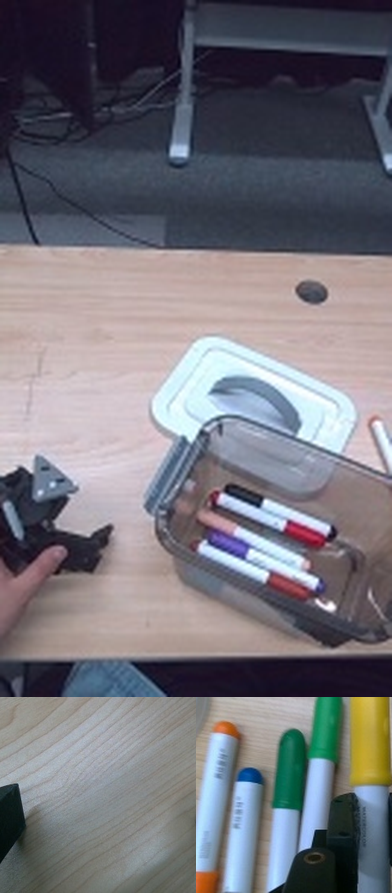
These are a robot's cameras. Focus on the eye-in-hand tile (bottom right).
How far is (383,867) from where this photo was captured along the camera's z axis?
8.8 cm

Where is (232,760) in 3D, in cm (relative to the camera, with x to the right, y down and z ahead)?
(-3.6, -2.1, 16.9)

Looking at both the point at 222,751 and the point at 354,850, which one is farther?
the point at 222,751

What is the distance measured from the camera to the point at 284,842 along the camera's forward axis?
144 millimetres

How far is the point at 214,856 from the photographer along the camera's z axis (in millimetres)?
160

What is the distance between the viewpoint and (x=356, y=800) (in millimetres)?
102

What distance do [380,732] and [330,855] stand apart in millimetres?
55

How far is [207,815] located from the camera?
0.161 m

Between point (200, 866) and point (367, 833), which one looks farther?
point (200, 866)

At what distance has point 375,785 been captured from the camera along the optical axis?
0.096 meters

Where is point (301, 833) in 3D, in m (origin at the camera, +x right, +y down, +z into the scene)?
(0.005, 0.021, 0.143)

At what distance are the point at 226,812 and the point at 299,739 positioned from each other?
6.4 cm

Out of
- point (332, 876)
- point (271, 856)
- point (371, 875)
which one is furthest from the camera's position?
point (271, 856)

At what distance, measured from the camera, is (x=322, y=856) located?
0.230 feet

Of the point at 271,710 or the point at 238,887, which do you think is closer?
the point at 238,887

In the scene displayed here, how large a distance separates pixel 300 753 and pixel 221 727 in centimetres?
5.3

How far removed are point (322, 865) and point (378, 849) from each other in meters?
0.032

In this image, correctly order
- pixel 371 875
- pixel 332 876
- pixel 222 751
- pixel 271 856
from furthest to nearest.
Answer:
1. pixel 222 751
2. pixel 271 856
3. pixel 371 875
4. pixel 332 876

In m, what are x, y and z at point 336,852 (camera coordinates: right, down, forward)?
(0.012, 0.017, 0.073)

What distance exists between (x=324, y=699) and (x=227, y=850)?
10.1cm

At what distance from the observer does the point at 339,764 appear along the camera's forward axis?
0.508 feet

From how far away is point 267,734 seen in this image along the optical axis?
0.569 ft

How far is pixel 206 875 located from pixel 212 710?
0.350 feet
